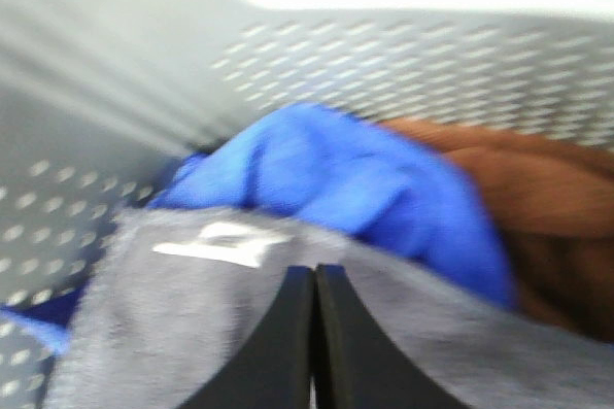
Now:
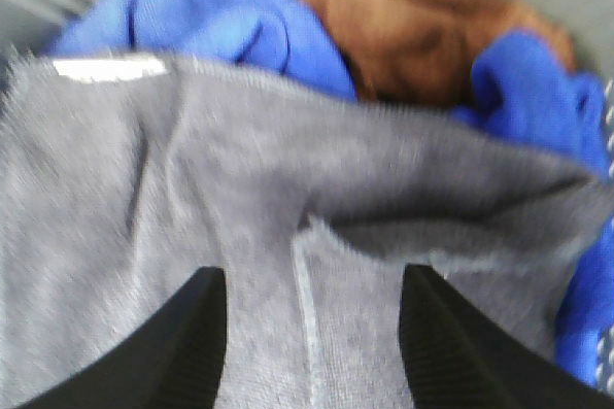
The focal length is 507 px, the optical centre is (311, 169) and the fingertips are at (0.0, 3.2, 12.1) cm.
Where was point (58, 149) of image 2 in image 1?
[148, 322]
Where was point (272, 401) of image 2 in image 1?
out of view
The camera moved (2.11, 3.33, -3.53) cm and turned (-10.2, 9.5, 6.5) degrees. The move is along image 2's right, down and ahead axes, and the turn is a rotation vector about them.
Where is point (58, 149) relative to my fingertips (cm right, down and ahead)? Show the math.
In image 1: (148, 322)
Lens distortion: small
Corrected for the turn = (148, 322) rotated by (10.2, -9.5, -6.5) degrees = (73, 257)
Disparity in y = 257 - 149 = 108 px
Pixels from centre = 257 - 169 = 88 px
Depth = (focal length * move down - pixels from centre * move ahead) / disparity = (507 * 3.33 - 88 * (-3.53)) / 108 = (1688.31 - (-310.64)) / 108 = 1998.95 / 108 = 18.5 cm
Right of the camera = (x - centre x) * depth / focal length = (58 - 311) * 18.5 / 507 = -9.2 cm
Down from the camera = (y - centre y) * depth / focal length = (149 - 169) * 18.5 / 507 = -0.7 cm
From the fingertips = (right, down, depth) - fingertips = (-9.2, -0.7, 18.5) - (0.0, 3.2, 12.1) = (-9.2, -3.9, 6.4) cm
Between the fingers? no
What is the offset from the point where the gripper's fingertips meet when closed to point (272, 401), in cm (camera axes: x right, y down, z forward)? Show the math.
In image 1: out of view, so can't triangulate
Estimated depth: about 18.9 cm
Right of the camera = (x - centre x) * depth / focal length = (272 - 311) * 18.9 / 507 = -1.5 cm
Down from the camera = (y - centre y) * depth / focal length = (401 - 169) * 18.9 / 507 = 8.6 cm
From the fingertips = (right, down, depth) - fingertips = (-1.5, 8.6, 18.9) - (0.0, 3.2, 12.1) = (-1.5, 5.4, 6.8) cm
Between the fingers? no
